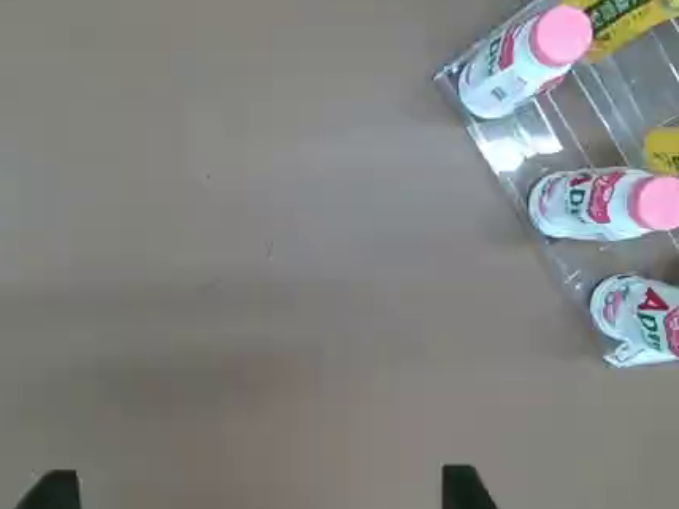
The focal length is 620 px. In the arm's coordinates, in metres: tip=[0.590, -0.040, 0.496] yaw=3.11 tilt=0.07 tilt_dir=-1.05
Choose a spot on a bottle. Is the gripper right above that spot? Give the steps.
Bottle: at (529, 56)
Going straight down, the gripper lands at: (310, 282)
Offset right in the picture ≈ 0.162 m
Offset up in the picture ≈ 0.180 m
Picture right, in the arm's axes = (cos(yaw), sin(yaw)) = (cos(3.11), sin(3.11)) = (-1.000, 0.032)
Picture up, in the arm's axes = (-sin(yaw), cos(yaw)) = (-0.032, -1.000)
Move = offset right · picture right + offset up · picture up = 0.162 · (-1.000, 0.032) + 0.180 · (-0.032, -1.000) = (-0.168, -0.175) m
Goal = tip + move = (0.590, -0.040) + (-0.168, -0.175) = (0.422, -0.215) m
Length of the move = √((-0.168)² + (-0.175)²) = 0.243 m
Lined up (within 0.02 m)? 0.243 ≥ 0.02, so no
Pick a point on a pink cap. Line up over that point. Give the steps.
Pink cap: at (560, 32)
Going straight down, the gripper lands at: (310, 282)
Offset right in the picture ≈ 0.177 m
Offset up in the picture ≈ 0.191 m
Picture right, in the arm's axes = (cos(yaw), sin(yaw)) = (cos(3.11), sin(3.11)) = (-1.000, 0.032)
Picture up, in the arm's axes = (-sin(yaw), cos(yaw)) = (-0.032, -1.000)
Move = offset right · picture right + offset up · picture up = 0.177 · (-1.000, 0.032) + 0.191 · (-0.032, -1.000) = (-0.183, -0.185) m
Goal = tip + move = (0.590, -0.040) + (-0.183, -0.185) = (0.407, -0.225) m
Length of the move = √((-0.183)² + (-0.185)²) = 0.260 m
Lined up before the move (within 0.02 m)? 0.260 ≥ 0.02, so no
